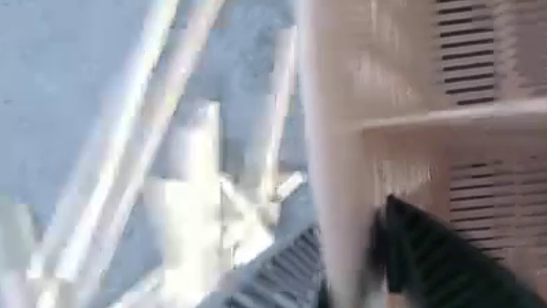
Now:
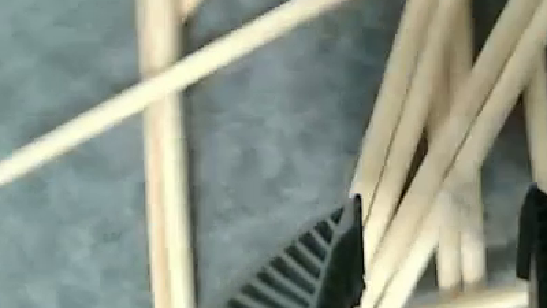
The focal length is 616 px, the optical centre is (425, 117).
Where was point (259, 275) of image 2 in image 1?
on the gripper
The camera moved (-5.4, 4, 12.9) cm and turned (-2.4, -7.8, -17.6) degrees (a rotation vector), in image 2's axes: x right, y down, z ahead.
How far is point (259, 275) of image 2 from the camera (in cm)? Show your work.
Same point in image 1: it moves with the camera, so can't triangulate
Depth by eye ≈ 10.4 cm
